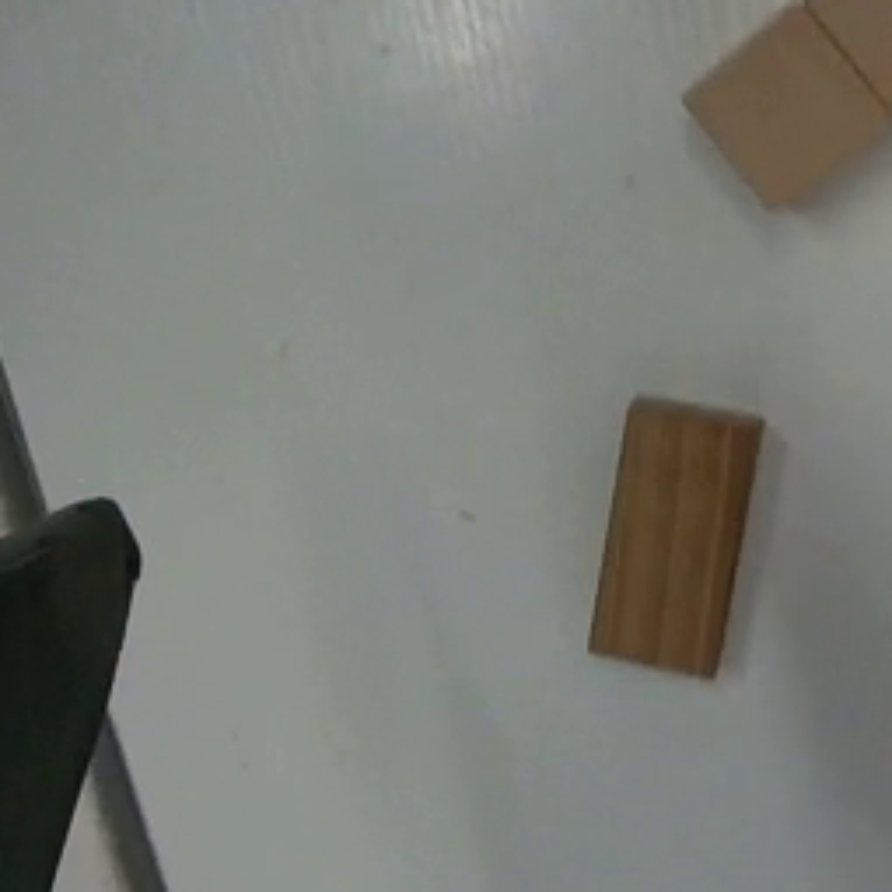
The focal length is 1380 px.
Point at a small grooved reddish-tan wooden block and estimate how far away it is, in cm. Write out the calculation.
Pixel: (673, 533)
Edges: (654, 666), (697, 407)
Apparent size = sqrt((697 - 654)^2 + (666 - 407)^2) = 263 px
Real size: about 6.1 cm
Depth = focal length * real size / apparent size = 1380 * 6.1 / 263 = 32.0 cm
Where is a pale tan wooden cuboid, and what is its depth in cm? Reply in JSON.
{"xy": [848, 54], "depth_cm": 26.5}
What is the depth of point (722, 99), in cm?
27.1
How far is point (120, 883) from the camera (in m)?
0.371
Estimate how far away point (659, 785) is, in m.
0.334
